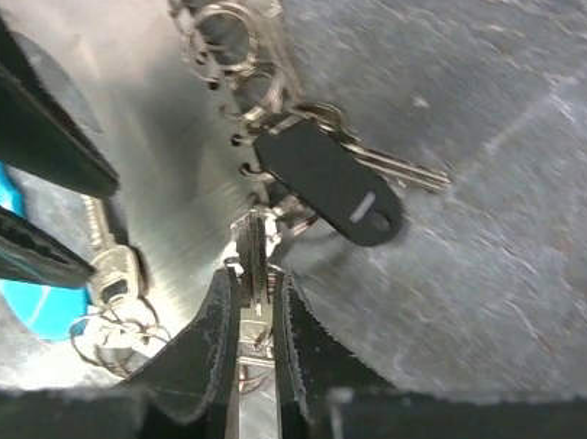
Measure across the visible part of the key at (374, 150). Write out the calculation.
True size ~ 5.0 cm
Opposite edges: (295, 104), (443, 191)
Apparent size = sqrt((443 - 295)**2 + (191 - 104)**2) = 172 px
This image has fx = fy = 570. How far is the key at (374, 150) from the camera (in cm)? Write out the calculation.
Distance from the camera = focal length * true size / apparent size = 570 * 5.0 / 172 = 16.6 cm
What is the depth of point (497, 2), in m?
0.15
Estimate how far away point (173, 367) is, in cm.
8.8
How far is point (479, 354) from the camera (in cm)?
15.6
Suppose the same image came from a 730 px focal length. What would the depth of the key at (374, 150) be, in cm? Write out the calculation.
Distance from the camera = focal length * true size / apparent size = 730 * 5.0 / 172 = 21.2 cm
